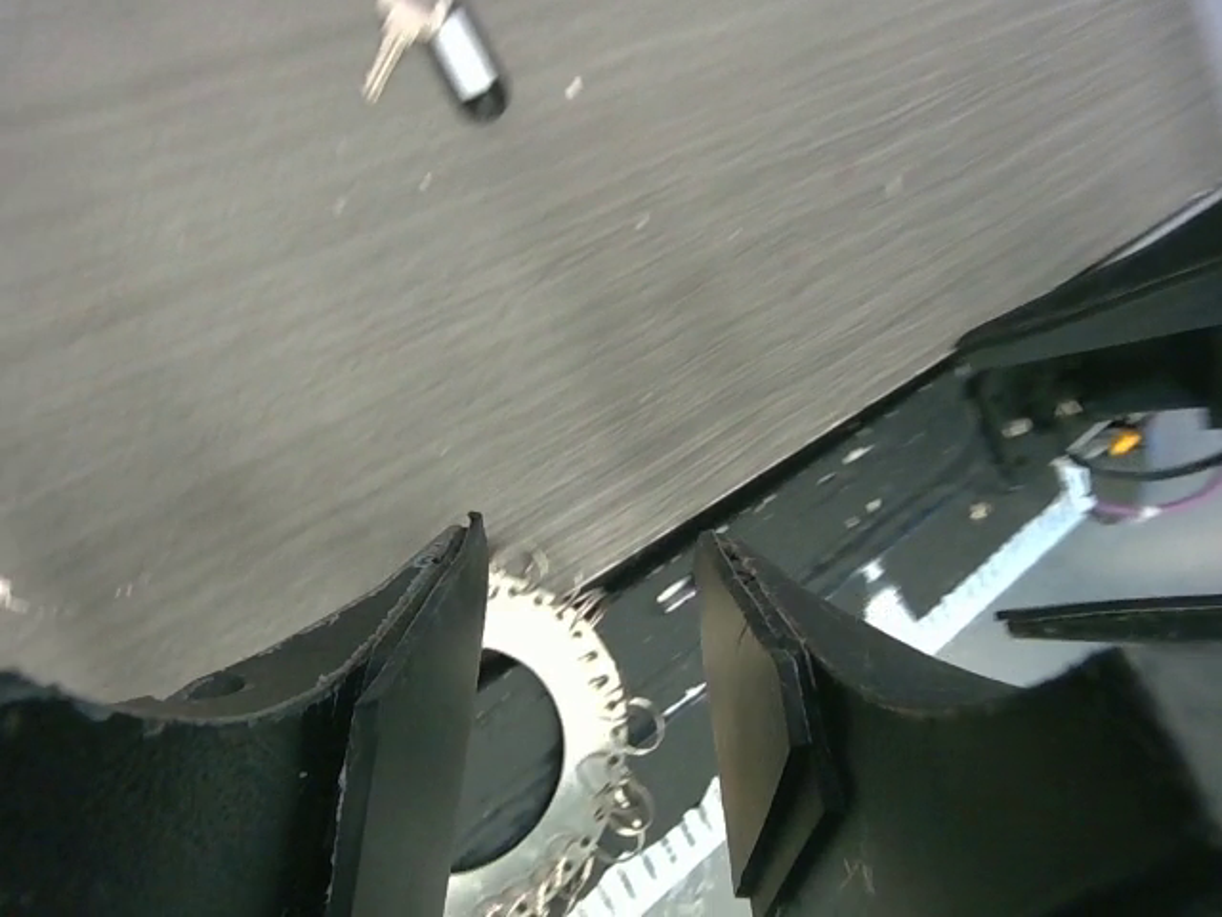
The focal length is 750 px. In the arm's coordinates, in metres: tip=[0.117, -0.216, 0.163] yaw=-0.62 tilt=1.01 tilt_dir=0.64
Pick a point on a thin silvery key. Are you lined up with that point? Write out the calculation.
Thin silvery key: at (409, 33)
Going straight down, the gripper lands at: (424, 532)
Gap right in the picture: about -0.012 m
Gap up in the picture: about 0.191 m
Picture right, in the arm's axes = (cos(yaw), sin(yaw)) = (cos(-0.62), sin(-0.62)) = (0.814, -0.581)
Picture up, in the arm's axes = (-sin(yaw), cos(yaw)) = (0.581, 0.814)
Move = gap right * picture right + gap up * picture up = -0.012 * (0.814, -0.581) + 0.191 * (0.581, 0.814) = (0.101, 0.162) m
Goal = tip + move = (0.117, -0.216) + (0.101, 0.162) = (0.218, -0.054) m
Distance to move = sqrt(0.101^2 + 0.162^2) = 0.191 m
Lined up (within 0.02 m)? 0.191 >= 0.02, so no
